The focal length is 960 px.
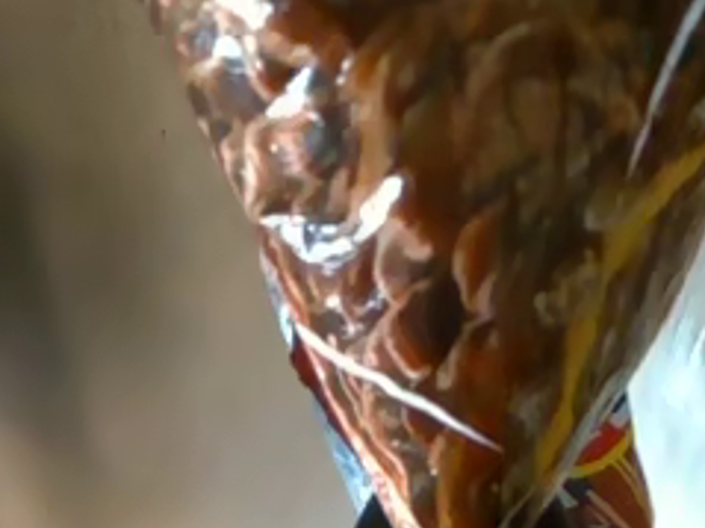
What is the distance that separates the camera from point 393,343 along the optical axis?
68 millimetres

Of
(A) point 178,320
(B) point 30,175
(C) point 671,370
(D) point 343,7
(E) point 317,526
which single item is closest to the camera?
(D) point 343,7

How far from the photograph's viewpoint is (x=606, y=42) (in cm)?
6.6

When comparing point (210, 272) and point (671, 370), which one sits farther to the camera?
point (210, 272)

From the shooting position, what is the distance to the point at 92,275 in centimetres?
33.6

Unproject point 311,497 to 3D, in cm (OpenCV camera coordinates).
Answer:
(-1.1, 6.7, 28.6)

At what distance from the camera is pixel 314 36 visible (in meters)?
0.064

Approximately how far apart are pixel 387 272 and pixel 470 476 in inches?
0.63

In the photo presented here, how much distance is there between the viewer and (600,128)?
6.7 centimetres

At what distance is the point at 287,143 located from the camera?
0.068m

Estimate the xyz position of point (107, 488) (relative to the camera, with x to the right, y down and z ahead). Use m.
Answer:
(-0.083, 0.077, 0.346)

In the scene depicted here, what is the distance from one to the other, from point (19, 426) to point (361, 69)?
1.124 feet

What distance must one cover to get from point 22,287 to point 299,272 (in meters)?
0.314

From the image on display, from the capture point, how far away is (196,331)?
307mm

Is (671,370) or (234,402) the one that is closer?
(671,370)

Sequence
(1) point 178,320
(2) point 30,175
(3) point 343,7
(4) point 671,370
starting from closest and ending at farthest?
(3) point 343,7
(4) point 671,370
(1) point 178,320
(2) point 30,175

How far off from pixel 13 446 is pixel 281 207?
34.0 centimetres

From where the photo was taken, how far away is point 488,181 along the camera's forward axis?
2.56 inches

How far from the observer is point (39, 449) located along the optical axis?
36.8cm

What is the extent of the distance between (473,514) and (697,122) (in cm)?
3.4

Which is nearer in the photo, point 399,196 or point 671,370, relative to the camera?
point 399,196

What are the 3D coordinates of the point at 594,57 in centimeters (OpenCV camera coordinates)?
(1.7, -1.5, 6.6)
